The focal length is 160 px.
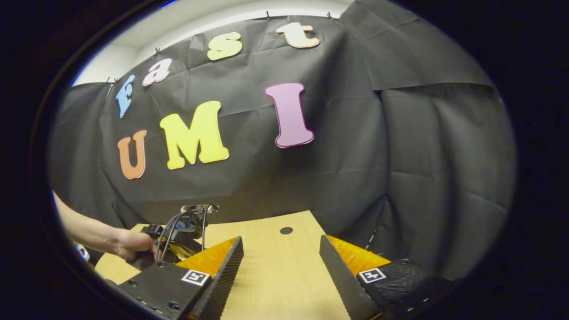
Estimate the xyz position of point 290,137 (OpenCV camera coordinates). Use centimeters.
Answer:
(2.4, -10.3, 62.6)

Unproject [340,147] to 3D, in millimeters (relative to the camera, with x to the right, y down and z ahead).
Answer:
(242, -63, 649)

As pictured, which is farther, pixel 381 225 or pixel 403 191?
pixel 381 225

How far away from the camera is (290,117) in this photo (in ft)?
2.031

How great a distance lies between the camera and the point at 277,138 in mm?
627

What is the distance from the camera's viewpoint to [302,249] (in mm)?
423

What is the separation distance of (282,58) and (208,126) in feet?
1.676

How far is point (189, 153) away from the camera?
0.623 m

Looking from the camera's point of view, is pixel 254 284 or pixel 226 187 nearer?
pixel 254 284

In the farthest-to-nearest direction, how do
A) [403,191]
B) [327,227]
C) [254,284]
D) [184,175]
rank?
1. [327,227]
2. [184,175]
3. [403,191]
4. [254,284]

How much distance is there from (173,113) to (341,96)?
808mm

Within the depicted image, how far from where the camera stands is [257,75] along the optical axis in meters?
0.623

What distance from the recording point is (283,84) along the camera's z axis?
0.610 metres

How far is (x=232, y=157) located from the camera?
635 mm

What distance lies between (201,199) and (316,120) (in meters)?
0.650

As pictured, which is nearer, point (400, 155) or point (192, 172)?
point (400, 155)

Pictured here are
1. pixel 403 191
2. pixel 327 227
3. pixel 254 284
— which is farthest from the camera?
pixel 327 227

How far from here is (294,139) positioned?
62.7cm

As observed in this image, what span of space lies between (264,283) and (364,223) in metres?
0.646

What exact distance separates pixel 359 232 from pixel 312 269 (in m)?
0.541

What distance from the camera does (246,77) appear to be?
62.3 centimetres

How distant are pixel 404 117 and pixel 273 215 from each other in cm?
76.7

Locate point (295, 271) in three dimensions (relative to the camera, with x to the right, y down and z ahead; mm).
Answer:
(33, 346, 324)
